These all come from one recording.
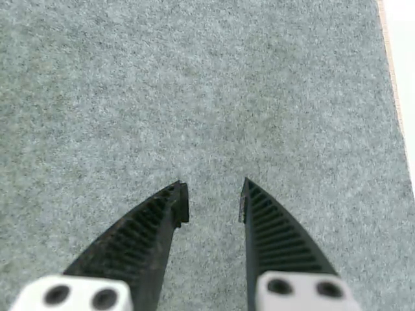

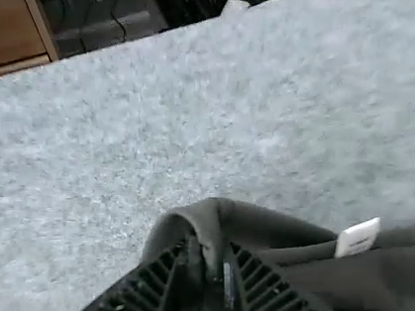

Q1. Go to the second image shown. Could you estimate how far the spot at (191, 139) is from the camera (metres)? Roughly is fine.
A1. 0.24 m.

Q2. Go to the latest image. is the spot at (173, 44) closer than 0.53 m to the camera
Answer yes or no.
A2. Yes.

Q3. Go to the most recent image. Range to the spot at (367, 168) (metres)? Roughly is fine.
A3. 0.23 m.

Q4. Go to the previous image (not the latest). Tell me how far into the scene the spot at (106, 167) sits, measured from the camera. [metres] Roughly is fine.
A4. 0.22 m.

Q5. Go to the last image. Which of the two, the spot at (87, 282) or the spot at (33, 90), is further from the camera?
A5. The spot at (33, 90).

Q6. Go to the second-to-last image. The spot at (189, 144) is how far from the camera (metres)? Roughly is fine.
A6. 0.24 m.

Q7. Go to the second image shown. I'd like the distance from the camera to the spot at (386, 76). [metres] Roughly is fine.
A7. 0.26 m.

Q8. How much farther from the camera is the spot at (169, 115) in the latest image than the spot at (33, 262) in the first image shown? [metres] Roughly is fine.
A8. 0.05 m.

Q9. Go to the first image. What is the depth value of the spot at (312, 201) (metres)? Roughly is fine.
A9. 0.26 m.

